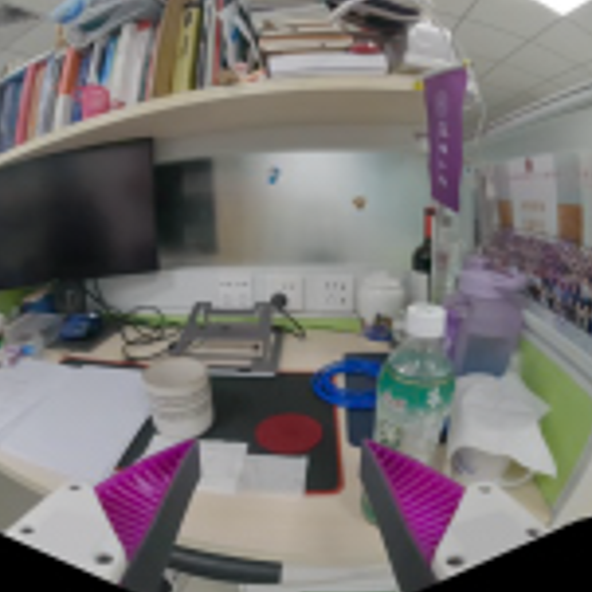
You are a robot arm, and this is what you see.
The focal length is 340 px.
| camera proximity the point at 241,519 vs the point at 233,245 | The point at 241,519. |
| camera proximity the point at 382,331 vs the point at 225,468 | The point at 225,468. |
| camera proximity the point at 158,425 vs the point at 233,531 | The point at 233,531. |
| measured depth of the point at 217,186 | 76 centimeters. |
